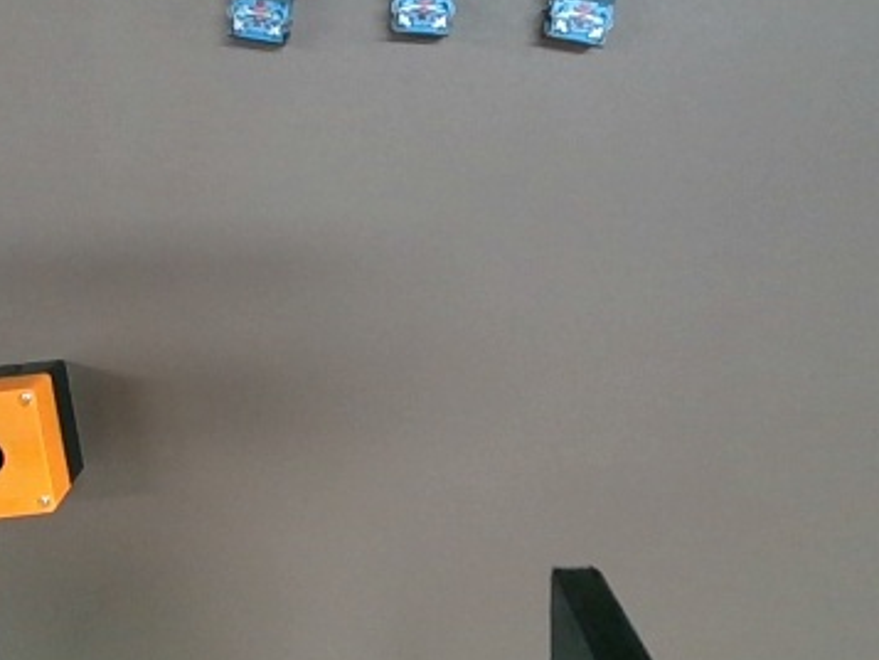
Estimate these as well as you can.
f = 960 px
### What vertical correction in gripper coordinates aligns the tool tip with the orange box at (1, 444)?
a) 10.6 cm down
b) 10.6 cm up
a

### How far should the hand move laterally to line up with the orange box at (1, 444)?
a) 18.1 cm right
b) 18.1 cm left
b

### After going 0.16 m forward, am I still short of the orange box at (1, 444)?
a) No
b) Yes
b

